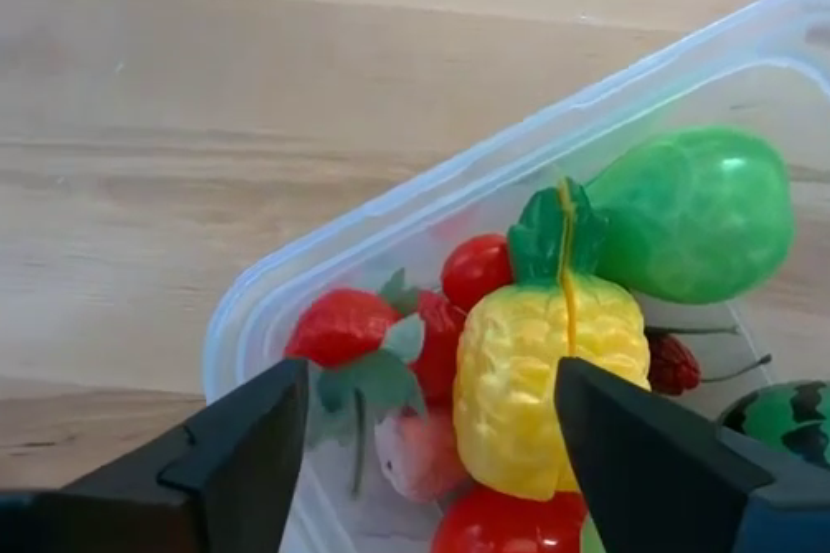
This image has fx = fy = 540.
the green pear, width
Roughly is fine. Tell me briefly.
Approximately 46 mm.

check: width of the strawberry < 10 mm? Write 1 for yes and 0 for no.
0

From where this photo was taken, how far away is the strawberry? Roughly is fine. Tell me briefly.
Close to 143 mm.

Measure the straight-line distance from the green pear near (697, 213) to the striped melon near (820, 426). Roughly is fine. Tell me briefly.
Just about 62 mm.

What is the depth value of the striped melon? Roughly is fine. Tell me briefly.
I'd estimate 132 mm.

